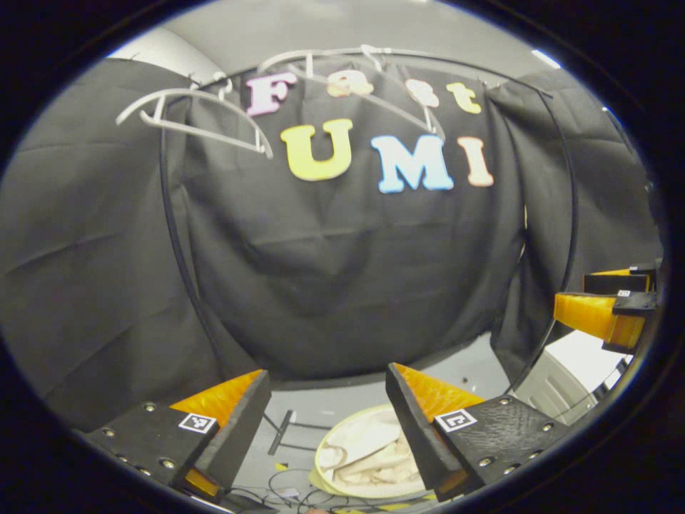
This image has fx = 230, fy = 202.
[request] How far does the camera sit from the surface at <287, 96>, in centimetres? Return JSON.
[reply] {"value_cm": 80.9}
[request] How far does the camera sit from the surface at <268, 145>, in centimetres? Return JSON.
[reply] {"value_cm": 83.6}
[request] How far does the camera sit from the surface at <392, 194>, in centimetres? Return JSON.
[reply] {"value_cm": 87.2}
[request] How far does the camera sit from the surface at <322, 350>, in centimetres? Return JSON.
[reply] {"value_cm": 103.2}
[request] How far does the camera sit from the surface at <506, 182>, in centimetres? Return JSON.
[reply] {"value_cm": 82.4}
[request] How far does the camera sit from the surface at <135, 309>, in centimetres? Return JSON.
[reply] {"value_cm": 54.1}
